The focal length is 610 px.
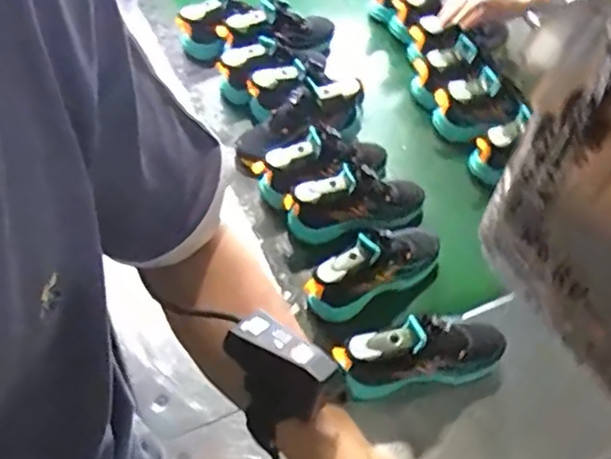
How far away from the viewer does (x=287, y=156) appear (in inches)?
37.83

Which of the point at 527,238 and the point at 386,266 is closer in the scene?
the point at 527,238

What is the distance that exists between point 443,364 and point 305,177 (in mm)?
381

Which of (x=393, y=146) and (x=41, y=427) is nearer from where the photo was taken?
(x=41, y=427)

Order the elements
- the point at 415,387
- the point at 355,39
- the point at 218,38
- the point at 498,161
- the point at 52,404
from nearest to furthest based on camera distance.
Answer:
1. the point at 52,404
2. the point at 415,387
3. the point at 498,161
4. the point at 218,38
5. the point at 355,39

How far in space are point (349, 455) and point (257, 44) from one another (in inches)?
35.38

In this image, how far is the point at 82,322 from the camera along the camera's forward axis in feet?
1.065

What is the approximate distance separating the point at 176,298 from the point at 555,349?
0.644 metres

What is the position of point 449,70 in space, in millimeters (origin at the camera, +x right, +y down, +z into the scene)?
(265, -293, 1119)

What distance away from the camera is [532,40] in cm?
138.9

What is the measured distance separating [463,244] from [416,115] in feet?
1.066

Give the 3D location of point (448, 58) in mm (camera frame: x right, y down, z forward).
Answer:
(268, -320, 1138)

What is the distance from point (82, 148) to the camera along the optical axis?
28.0 cm

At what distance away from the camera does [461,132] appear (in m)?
1.091

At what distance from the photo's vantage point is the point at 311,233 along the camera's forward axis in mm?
984

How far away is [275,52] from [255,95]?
9.7 centimetres

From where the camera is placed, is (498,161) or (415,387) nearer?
(415,387)

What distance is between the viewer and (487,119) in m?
1.076

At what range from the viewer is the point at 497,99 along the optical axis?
3.586 ft

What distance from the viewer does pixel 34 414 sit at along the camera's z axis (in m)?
0.321

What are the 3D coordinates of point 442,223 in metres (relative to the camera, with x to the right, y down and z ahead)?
(0.231, -0.010, 1.027)

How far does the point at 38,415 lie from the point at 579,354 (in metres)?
0.321

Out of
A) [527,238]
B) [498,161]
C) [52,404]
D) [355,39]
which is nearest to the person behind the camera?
[52,404]
